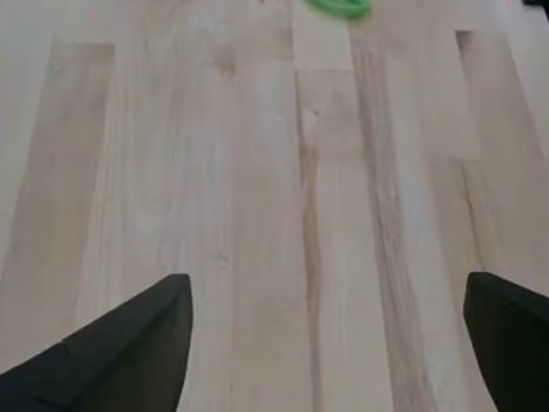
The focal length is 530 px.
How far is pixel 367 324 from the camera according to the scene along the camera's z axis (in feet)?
1.066

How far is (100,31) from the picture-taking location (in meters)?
0.407

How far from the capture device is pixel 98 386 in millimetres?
65

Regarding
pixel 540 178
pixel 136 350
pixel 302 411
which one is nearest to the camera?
pixel 136 350

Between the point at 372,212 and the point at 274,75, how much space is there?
0.131 metres

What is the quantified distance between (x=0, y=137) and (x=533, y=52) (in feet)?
1.389

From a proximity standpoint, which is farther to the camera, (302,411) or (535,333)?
(302,411)

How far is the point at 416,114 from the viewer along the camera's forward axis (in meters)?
0.401

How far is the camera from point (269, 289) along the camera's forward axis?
329mm

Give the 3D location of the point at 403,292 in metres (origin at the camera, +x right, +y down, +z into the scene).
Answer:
(0.082, 0.055, 0.337)

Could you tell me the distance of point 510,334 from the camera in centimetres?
8.8

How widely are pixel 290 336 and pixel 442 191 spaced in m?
0.151

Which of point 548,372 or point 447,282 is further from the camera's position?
point 447,282

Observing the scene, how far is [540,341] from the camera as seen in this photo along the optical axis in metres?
0.080

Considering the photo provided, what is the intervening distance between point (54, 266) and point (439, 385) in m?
0.242

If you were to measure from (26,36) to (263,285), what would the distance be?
0.865 ft

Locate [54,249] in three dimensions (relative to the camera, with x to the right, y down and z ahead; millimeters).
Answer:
(-136, 27, 327)

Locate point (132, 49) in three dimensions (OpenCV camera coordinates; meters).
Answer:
(-0.109, -0.120, 0.402)

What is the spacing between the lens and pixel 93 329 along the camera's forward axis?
0.260 ft

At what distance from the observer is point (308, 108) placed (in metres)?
0.394

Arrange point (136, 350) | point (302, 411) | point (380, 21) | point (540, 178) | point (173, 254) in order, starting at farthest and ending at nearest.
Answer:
point (380, 21)
point (540, 178)
point (173, 254)
point (302, 411)
point (136, 350)

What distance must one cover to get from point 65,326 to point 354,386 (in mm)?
171
